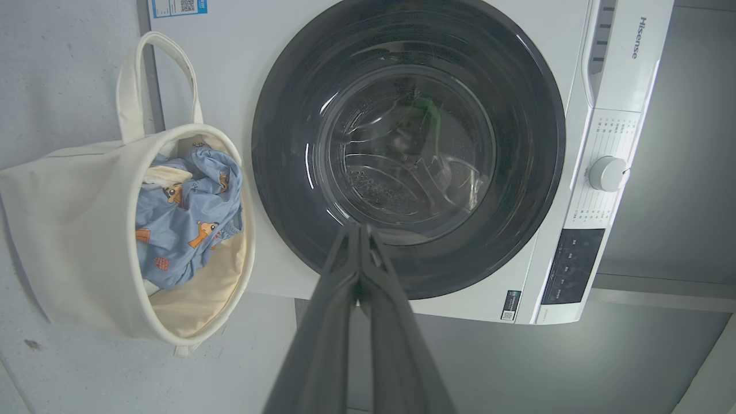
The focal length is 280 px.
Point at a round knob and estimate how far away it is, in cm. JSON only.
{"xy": [609, 170], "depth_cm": 45.0}
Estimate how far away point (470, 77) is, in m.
0.428
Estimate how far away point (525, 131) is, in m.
0.424
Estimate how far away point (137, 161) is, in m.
0.266
